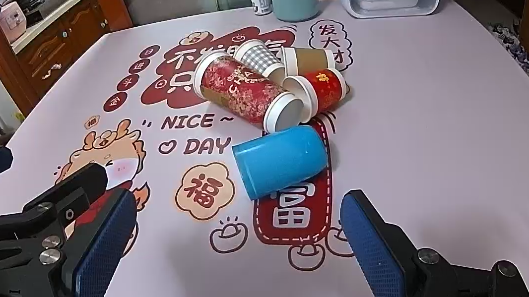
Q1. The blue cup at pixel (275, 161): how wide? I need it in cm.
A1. 6.4 centimetres or so.

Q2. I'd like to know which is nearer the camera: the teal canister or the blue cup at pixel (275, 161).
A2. Should be the blue cup.

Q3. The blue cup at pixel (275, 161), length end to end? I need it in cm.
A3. It comes to about 10.3 centimetres.

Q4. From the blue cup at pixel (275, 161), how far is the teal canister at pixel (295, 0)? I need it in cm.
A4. My estimate is 47.6 centimetres.

